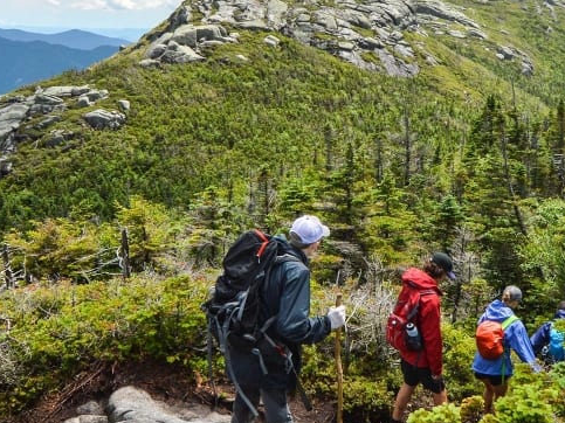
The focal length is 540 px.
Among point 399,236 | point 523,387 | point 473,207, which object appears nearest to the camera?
point 523,387

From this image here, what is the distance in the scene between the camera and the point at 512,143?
4460cm

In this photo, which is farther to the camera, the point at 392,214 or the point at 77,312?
the point at 392,214

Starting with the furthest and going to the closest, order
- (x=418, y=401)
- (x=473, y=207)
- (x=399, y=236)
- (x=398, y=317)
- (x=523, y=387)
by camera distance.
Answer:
(x=473, y=207) → (x=399, y=236) → (x=418, y=401) → (x=398, y=317) → (x=523, y=387)

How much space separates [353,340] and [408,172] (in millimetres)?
41125

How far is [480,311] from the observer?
23.0 metres

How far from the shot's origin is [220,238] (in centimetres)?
3145

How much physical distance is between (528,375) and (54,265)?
21006 millimetres

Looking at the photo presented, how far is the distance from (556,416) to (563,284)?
15271mm

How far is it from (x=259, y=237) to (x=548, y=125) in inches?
2355

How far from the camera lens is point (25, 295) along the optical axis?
12.6 meters

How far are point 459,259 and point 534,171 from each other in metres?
24.7

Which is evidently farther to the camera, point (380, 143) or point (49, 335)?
point (380, 143)

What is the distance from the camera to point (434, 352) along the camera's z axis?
23.0 ft

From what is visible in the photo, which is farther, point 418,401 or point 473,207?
point 473,207

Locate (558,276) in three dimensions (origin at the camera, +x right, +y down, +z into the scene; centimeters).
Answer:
(1131, 267, 2113)

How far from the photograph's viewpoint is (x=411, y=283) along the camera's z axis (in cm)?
703

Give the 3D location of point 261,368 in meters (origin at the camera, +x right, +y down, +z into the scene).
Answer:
(-0.17, 1.57, 5.73)

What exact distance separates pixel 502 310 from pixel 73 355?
22.7 feet

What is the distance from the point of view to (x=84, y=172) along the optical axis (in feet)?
271

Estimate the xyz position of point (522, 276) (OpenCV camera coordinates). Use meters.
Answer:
(11.69, 3.17, 25.36)

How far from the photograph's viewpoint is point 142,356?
32.5 ft

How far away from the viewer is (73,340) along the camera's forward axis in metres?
9.88
